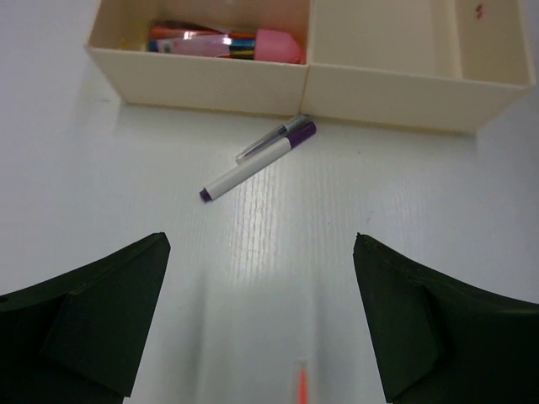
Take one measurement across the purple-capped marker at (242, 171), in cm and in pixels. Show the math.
Actual size: about 12.3 cm
Opposite edges: (202, 198), (315, 124)
Apparent size = sqrt((315 - 202)^2 + (198 - 124)^2) = 135 px
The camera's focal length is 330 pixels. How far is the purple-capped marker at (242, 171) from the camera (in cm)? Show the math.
Distance = focal length * actual size / apparent size = 330 * 12.3 / 135 = 30.1 cm
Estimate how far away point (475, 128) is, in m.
0.301
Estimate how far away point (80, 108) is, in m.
0.311
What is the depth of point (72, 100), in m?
0.312
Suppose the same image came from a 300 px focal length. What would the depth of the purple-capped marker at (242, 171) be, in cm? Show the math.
Distance = focal length * actual size / apparent size = 300 * 12.3 / 135 = 27.3 cm
